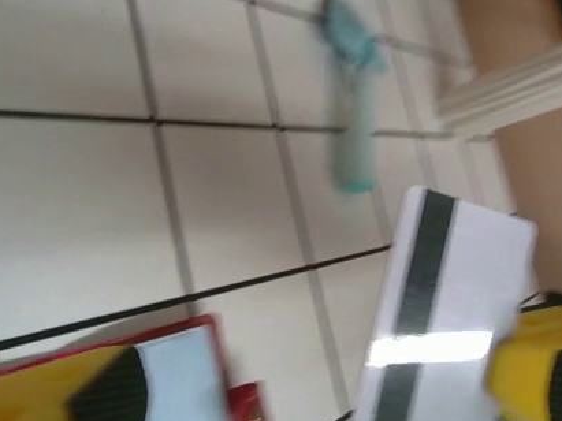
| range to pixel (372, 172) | 0.408 meters |
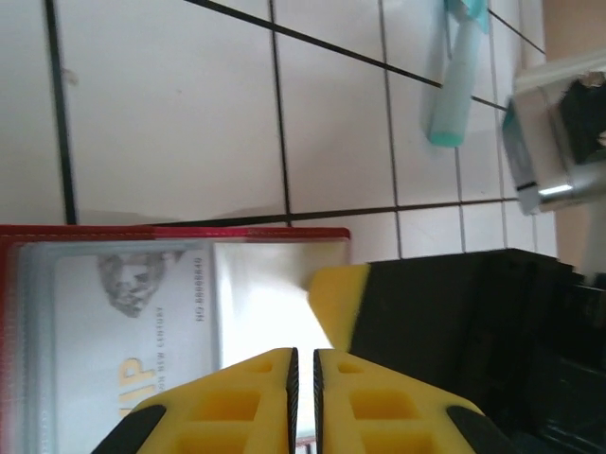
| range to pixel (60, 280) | 0.118 meters |
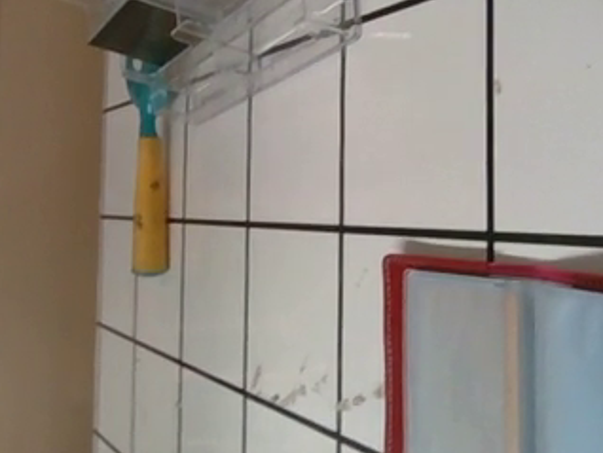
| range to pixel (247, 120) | 0.453 meters |
